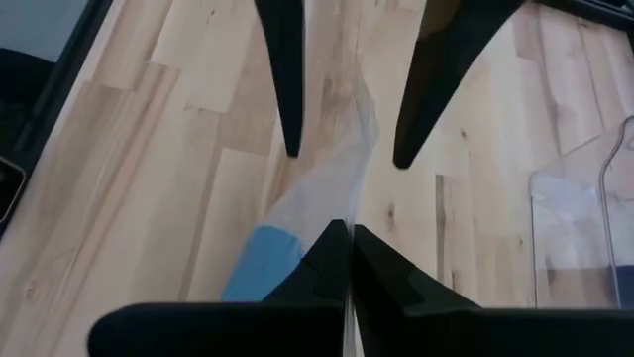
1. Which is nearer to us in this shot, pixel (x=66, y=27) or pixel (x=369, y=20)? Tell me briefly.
Should be pixel (x=66, y=27).
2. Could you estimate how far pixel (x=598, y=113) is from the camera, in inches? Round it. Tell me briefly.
18 inches, roughly.
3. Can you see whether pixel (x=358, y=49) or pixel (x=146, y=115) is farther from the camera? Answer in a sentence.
Pixel (x=358, y=49), it's more distant.
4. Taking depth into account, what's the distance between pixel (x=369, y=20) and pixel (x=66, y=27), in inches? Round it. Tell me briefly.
Straight line: 13 inches.
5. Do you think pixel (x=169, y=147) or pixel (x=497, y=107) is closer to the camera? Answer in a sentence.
I'd say pixel (x=169, y=147).
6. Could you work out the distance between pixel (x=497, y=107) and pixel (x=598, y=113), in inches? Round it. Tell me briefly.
roughly 7 inches
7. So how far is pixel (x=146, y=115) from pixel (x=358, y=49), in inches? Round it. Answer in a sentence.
It's about 10 inches.
